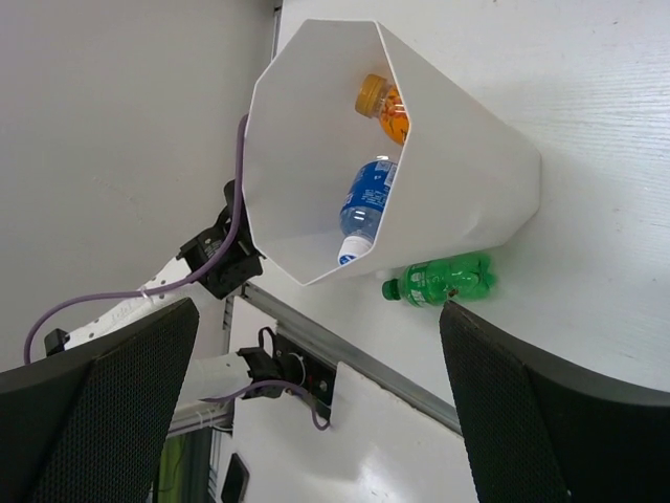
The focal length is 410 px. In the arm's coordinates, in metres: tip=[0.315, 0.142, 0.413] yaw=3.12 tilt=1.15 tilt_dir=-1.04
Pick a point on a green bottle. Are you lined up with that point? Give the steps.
Green bottle: at (456, 278)
Going straight down, the gripper lands at: (626, 277)
Error right in the picture ~ -0.165 m
Error up in the picture ~ -0.006 m
Picture right, in the arm's axes = (cos(yaw), sin(yaw)) = (cos(3.12), sin(3.12)) = (-1.000, 0.022)
Picture up, in the arm's axes = (-sin(yaw), cos(yaw)) = (-0.022, -1.000)
Move = error right * picture right + error up * picture up = -0.165 * (-1.000, 0.022) + (-0.006) * (-0.022, -1.000) = (0.165, 0.002) m
New position = tip + move = (0.315, 0.142) + (0.165, 0.002) = (0.480, 0.144) m
Distance to move = sqrt(0.165**2 + 0.002**2) = 0.165 m
Lined up (within 0.02 m)? 0.165 >= 0.02, so no
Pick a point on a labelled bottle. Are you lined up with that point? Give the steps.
Labelled bottle: at (378, 100)
Going straight down, the gripper lands at: (626, 277)
Error right in the picture ~ -0.162 m
Error up in the picture ~ 0.174 m
Picture right, in the arm's axes = (cos(yaw), sin(yaw)) = (cos(3.12), sin(3.12)) = (-1.000, 0.022)
Picture up, in the arm's axes = (-sin(yaw), cos(yaw)) = (-0.022, -1.000)
Move = error right * picture right + error up * picture up = -0.162 * (-1.000, 0.022) + 0.174 * (-0.022, -1.000) = (0.158, -0.178) m
New position = tip + move = (0.315, 0.142) + (0.158, -0.178) = (0.473, -0.036) m
Distance to move = sqrt(0.158**2 + (-0.178)**2) = 0.238 m
Lined up (within 0.02 m)? 0.238 >= 0.02, so no
